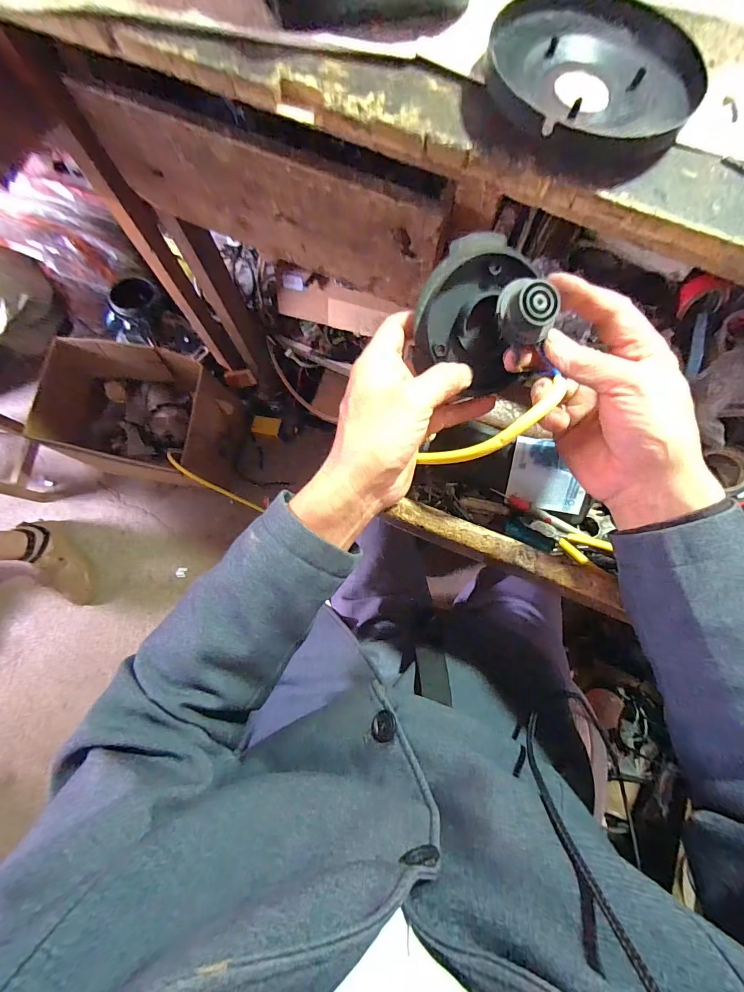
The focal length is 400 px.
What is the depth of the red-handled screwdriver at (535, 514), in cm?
38.5
